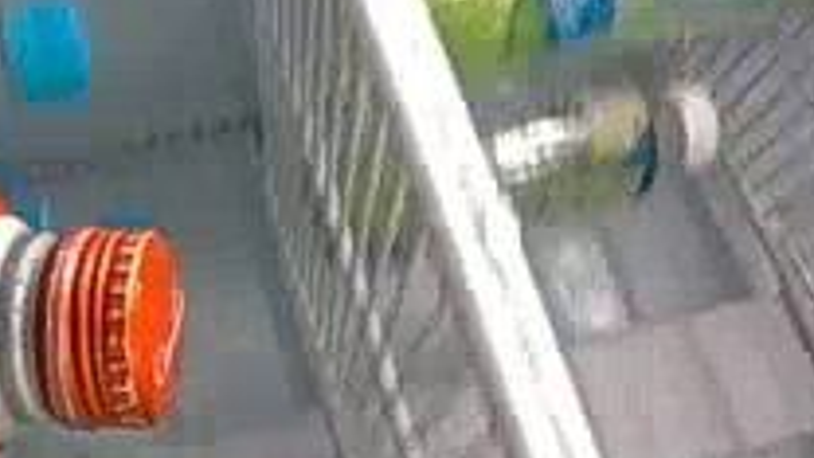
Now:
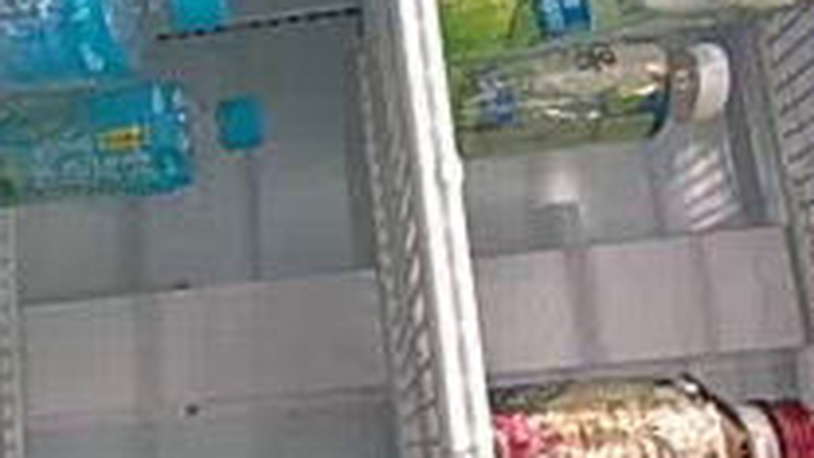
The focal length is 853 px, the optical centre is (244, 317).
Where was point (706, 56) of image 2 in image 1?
[686, 98]
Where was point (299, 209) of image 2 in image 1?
[217, 354]
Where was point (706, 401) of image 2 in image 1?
out of view
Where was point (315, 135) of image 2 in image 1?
[223, 264]
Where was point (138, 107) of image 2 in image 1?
out of view
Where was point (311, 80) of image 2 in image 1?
[208, 202]
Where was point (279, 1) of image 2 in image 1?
[160, 114]
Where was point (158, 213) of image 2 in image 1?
hidden
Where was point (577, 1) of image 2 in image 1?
out of view
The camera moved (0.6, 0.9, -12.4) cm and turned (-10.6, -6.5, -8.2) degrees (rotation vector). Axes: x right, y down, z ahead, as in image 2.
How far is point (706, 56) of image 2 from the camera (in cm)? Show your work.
Match in image 1: (686, 98)
Lens distortion: small
With the camera's turn undone = (686, 98) rotated by (10.6, 6.5, 8.2) degrees = (895, -20)
Parallax in x = 895 − 706 = 189 px
Pixels from centre = 895 − 244 = 651 px
Depth = (focal length × move right − pixels from centre × move ahead) / parallax = (853 × 0.6 − 651 × (-12.4)) / 189 = (511.8 − (-8072.4)) / 189 = 8584.2 / 189 = 45.4 cm
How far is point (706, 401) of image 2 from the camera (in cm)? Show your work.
Match in image 1: out of view, so can't triangulate
Depth by eye ≈ 31.1 cm
